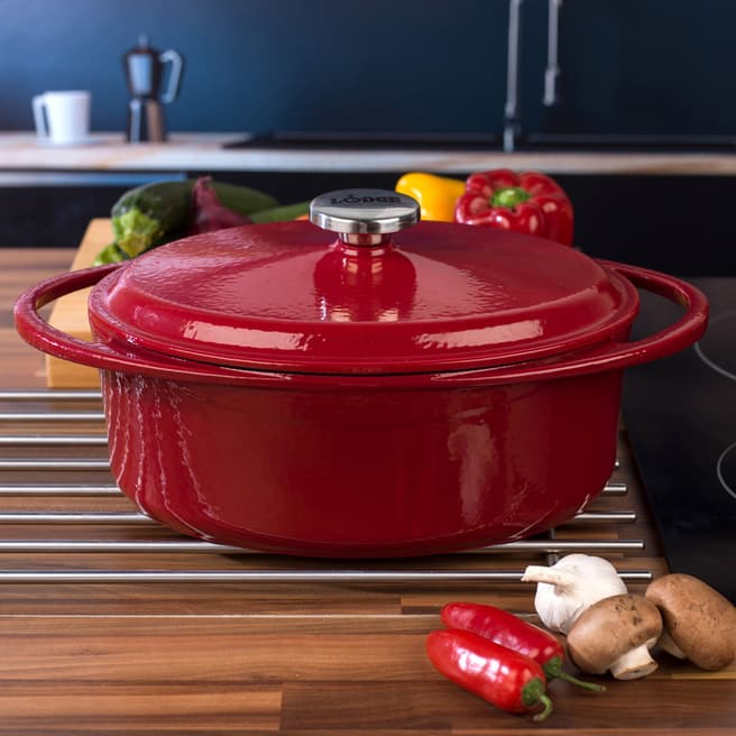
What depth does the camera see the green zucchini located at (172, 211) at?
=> 143.5 cm
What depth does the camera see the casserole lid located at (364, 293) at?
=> 87.2 cm
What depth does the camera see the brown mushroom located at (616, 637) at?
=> 81.1 cm
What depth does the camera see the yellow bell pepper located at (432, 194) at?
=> 150.8 cm
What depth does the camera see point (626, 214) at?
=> 215.3 cm
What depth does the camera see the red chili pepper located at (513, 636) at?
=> 81.7 cm
